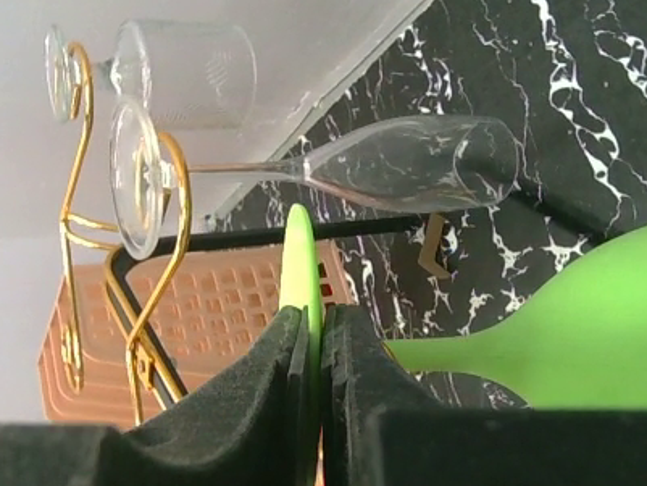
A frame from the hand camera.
point (18, 230) rearward offset from point (352, 55): 0.299 m
point (197, 414) range from camera: 0.082 m
greater camera distance (point (596, 131), point (317, 113)): Point (317, 113)
3D distance between point (18, 230) and point (191, 162): 0.303 m
point (191, 162) z distance from camera: 0.810 m
